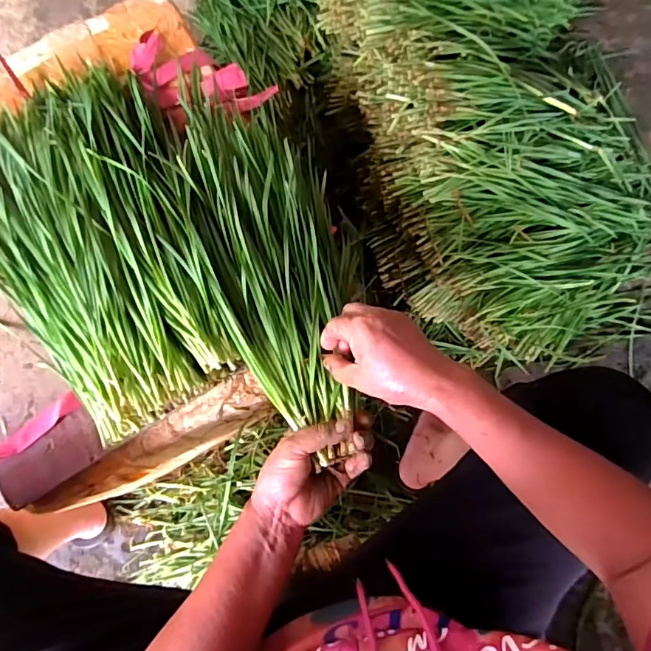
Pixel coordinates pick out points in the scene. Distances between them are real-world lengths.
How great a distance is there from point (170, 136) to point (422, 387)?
429 mm

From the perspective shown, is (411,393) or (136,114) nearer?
(411,393)

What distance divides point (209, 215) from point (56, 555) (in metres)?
0.636

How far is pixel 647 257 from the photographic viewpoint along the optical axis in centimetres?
89.6

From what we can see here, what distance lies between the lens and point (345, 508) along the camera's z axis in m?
0.726

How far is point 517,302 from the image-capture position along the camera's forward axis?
77.3cm

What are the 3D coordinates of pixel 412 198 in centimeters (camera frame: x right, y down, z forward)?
(12.9, -18.9, 70.5)

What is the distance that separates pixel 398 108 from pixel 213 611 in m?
0.623

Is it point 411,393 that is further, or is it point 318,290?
point 318,290

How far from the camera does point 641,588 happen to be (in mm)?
306

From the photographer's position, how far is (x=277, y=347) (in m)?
0.451

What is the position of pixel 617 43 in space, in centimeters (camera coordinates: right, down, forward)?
(63.3, -61.3, 102.8)

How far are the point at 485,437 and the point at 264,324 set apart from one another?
22.2 cm

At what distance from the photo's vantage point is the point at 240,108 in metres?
0.601

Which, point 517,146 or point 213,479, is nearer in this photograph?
point 517,146

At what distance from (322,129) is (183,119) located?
0.324 metres

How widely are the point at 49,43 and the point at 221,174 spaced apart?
0.348 meters

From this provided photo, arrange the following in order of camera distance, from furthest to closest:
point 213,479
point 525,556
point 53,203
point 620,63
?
point 620,63 → point 213,479 → point 53,203 → point 525,556

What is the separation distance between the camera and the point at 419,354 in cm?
37.6

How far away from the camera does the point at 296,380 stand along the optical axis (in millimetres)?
438

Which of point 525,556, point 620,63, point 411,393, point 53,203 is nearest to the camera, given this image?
point 411,393

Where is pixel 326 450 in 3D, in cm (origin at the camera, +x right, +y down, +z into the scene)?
(0.1, 10.9, 41.5)

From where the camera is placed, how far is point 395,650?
0.953 ft
